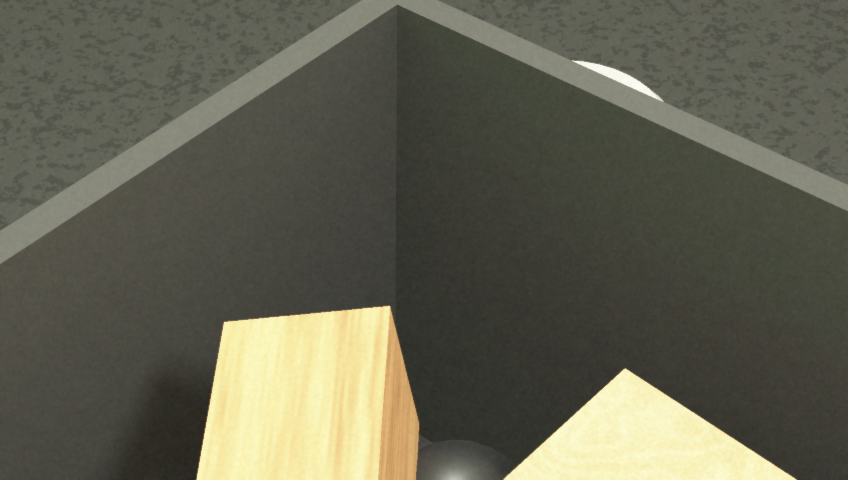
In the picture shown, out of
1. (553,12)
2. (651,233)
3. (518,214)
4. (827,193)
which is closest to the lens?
(827,193)

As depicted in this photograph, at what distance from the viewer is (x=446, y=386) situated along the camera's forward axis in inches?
21.02

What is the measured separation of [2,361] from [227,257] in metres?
0.08

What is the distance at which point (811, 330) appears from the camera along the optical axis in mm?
418

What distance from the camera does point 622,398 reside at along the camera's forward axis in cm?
37.6

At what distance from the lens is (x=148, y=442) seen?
0.45m

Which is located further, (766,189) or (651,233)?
(651,233)

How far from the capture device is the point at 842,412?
42.5cm

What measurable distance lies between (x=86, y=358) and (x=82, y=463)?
0.03 m

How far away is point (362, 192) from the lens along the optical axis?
48.3 centimetres

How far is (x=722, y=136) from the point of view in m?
0.41

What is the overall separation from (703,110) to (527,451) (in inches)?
9.34

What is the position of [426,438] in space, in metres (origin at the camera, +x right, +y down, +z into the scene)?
(0.001, 0.067, 0.557)

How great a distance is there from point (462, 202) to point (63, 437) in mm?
135

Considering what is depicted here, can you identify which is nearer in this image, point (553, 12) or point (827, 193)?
point (827, 193)

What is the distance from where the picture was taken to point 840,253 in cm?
39.8

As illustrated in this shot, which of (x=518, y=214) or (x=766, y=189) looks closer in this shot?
(x=766, y=189)

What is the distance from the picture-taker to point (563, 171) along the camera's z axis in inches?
17.57

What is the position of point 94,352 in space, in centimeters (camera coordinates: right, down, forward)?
(-8.3, 2.8, 41.3)

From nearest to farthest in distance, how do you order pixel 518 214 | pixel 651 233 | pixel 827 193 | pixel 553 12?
pixel 827 193
pixel 651 233
pixel 518 214
pixel 553 12

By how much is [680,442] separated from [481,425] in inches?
6.67

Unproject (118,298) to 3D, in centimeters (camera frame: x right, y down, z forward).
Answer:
(-7.6, 1.5, 41.2)

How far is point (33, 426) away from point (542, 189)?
150mm
